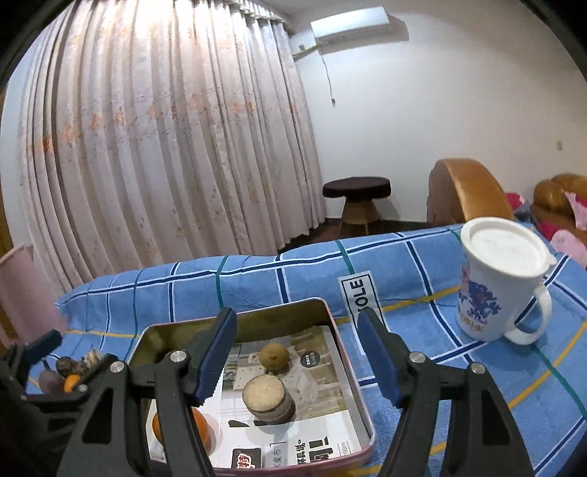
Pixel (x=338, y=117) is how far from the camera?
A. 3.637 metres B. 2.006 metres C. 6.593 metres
B. 2.006 metres

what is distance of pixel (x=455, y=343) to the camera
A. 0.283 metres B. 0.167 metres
B. 0.167 metres

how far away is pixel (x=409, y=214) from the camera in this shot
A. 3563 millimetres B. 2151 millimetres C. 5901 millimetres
B. 2151 millimetres

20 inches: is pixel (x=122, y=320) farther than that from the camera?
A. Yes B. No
B. No

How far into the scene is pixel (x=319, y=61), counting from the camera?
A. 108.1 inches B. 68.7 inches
B. 68.7 inches

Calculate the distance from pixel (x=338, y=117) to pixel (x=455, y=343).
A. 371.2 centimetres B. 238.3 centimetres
B. 238.3 centimetres

